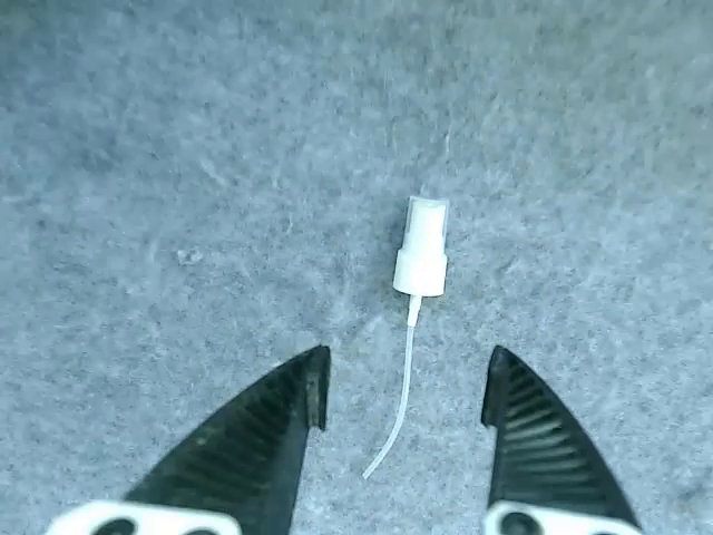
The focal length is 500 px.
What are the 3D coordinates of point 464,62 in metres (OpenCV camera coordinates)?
(0.042, -0.091, 0.223)

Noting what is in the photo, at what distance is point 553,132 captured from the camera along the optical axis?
9.09 inches

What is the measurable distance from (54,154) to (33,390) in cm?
11.8

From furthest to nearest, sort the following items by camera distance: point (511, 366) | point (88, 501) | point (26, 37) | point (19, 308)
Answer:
point (88, 501), point (19, 308), point (26, 37), point (511, 366)

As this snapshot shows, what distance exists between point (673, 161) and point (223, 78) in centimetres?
21.0

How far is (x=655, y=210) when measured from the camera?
0.240 metres

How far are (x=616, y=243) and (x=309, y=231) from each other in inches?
5.84

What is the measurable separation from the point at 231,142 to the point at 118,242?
7.2 cm

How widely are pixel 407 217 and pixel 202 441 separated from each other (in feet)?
0.541

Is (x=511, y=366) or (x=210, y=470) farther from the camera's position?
(x=511, y=366)

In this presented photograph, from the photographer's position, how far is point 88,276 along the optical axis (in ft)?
0.793

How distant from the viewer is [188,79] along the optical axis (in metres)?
0.223

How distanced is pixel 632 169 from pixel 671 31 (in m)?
0.061

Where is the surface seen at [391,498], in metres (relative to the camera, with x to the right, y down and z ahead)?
(0.012, 0.124, 0.271)

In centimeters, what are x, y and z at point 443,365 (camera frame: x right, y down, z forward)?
(3.8, 4.9, 25.6)

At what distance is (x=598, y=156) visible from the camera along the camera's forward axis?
0.234 meters

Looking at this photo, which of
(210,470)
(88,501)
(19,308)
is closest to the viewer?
(210,470)

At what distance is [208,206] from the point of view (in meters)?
0.236

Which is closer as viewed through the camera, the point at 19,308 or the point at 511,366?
the point at 511,366

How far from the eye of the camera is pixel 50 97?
224 millimetres

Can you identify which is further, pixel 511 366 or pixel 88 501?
pixel 88 501

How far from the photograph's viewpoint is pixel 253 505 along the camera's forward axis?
0.263ft

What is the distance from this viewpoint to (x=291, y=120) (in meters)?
0.228
